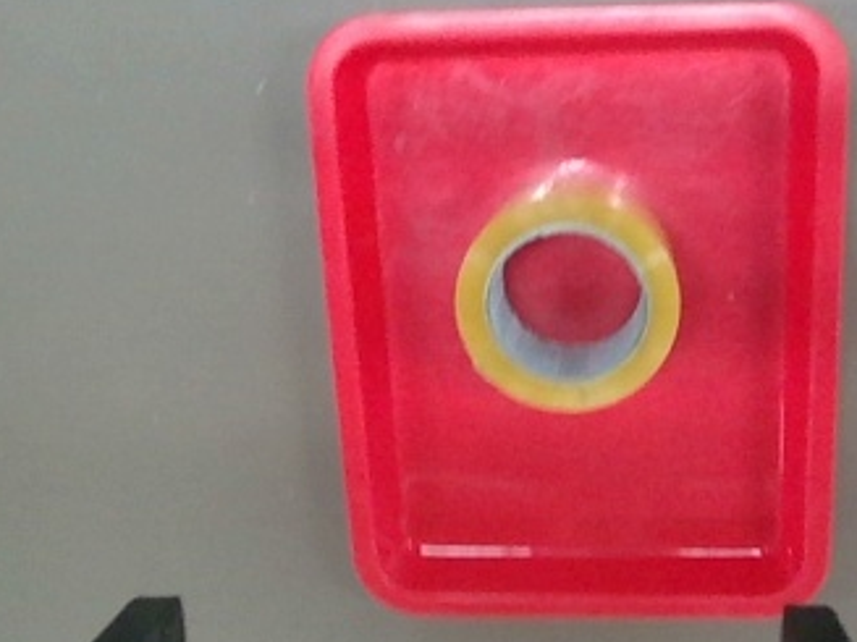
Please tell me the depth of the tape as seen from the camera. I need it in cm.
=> 51.5 centimeters
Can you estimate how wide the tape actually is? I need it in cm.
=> 10.9 centimeters
